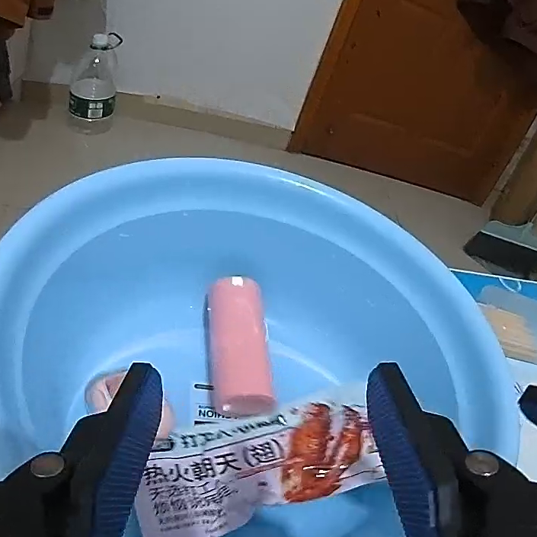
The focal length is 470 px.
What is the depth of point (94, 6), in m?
1.278
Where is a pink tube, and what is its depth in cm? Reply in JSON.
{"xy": [242, 383], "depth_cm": 24.7}
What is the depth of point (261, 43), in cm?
142.6
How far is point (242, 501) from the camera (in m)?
0.209
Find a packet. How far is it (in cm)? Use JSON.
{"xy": [204, 483], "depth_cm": 21.2}
